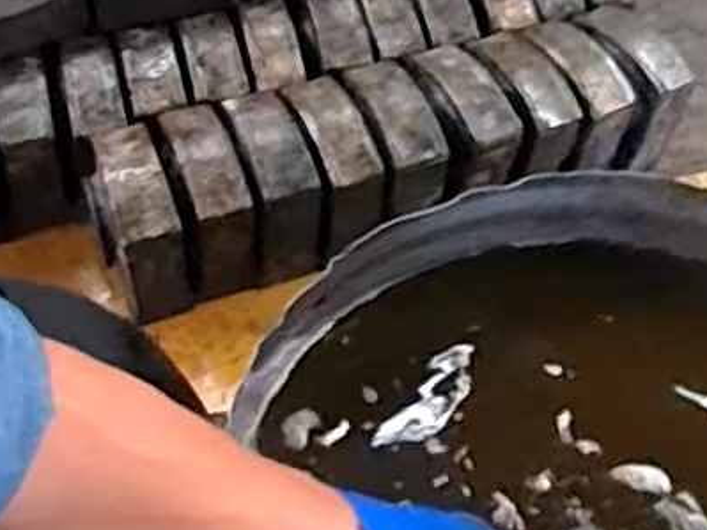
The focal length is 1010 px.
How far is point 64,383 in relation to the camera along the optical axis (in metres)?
0.444

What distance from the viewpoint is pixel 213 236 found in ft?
3.580

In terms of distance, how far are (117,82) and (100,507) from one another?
792 mm

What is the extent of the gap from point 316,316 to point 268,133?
1.326 ft

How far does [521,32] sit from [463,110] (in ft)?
0.562

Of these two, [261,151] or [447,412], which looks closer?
[447,412]

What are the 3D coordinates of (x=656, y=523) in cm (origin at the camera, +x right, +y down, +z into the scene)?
(20.8, 17.7, 72.1)

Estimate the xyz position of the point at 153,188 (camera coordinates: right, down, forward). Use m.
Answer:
(-0.215, -0.082, 1.064)

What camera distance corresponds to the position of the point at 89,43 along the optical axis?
119.4cm

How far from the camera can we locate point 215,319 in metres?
1.203

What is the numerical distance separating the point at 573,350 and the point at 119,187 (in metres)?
0.526

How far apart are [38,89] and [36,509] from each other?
0.812m

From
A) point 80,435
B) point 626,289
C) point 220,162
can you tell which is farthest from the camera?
point 220,162

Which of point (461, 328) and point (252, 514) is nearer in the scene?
point (252, 514)

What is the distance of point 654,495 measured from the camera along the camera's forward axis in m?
0.734

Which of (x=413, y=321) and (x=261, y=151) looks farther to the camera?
(x=261, y=151)

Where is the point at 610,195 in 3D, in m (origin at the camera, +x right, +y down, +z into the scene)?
(0.202, -0.055, 0.802)

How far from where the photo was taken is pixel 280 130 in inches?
44.24

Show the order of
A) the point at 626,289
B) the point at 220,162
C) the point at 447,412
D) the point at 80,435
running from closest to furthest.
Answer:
1. the point at 80,435
2. the point at 447,412
3. the point at 626,289
4. the point at 220,162

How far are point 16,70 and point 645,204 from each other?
0.733 meters

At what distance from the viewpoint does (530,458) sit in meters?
0.734

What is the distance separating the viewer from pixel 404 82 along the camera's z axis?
1.184 m

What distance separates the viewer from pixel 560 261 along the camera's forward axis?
831 millimetres
